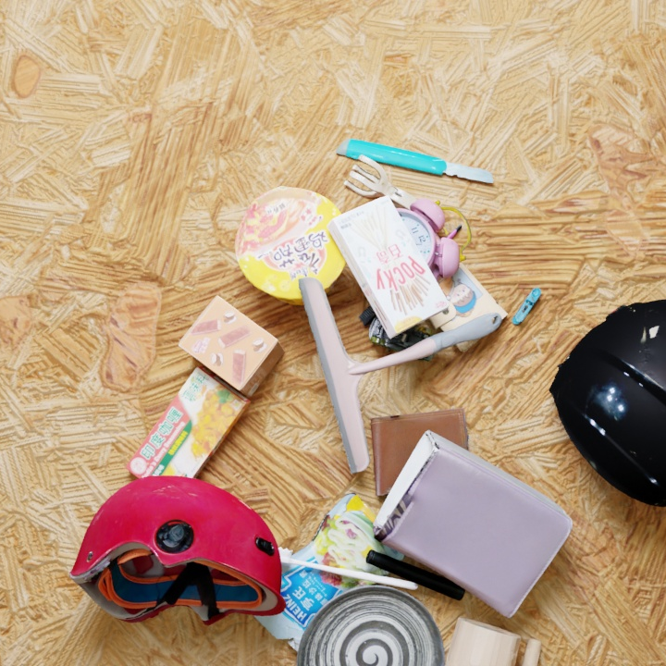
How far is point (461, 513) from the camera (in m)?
0.967
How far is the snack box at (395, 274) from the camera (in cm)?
101.4
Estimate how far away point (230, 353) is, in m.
1.012
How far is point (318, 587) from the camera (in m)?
1.019
